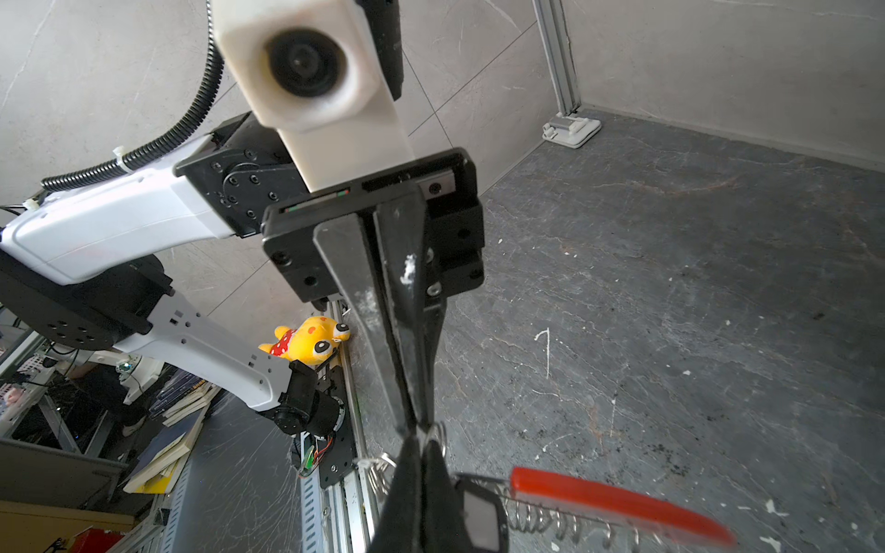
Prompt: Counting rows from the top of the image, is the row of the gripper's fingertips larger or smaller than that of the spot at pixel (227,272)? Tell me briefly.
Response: The row number is larger for the gripper's fingertips.

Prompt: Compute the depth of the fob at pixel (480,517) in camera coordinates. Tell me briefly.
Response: In this image, the depth of the fob at pixel (480,517) is roughly 69 mm.

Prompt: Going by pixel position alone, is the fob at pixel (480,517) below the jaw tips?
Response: Yes.

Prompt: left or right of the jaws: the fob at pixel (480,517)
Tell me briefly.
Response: Horizontally, the fob at pixel (480,517) is offset from the gripper to the right.

